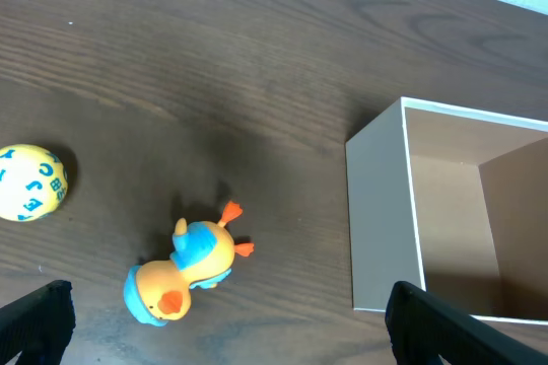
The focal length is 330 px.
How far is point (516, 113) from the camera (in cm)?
46.0
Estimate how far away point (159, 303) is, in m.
0.255
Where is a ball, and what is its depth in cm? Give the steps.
Location: (21, 183)
Edge pixels: (22, 144), (22, 221)
Size in pixels = 221 - 144 = 77 px
Actual size ≈ 6.3 cm
Distance = focal length · actual size / size in pixels = 330 · 6.3 / 77 = 27.0 cm
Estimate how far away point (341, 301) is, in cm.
33.0
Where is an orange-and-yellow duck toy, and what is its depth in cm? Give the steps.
Location: (160, 280)
Edge pixels: (132, 315), (242, 210)
Size in pixels = √((242 - 132)² + (315 - 210)²) = 152 px
Actual size ≈ 12.4 cm
Distance = focal length · actual size / size in pixels = 330 · 12.4 / 152 = 26.9 cm
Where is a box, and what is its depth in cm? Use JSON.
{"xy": [448, 161], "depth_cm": 40.4}
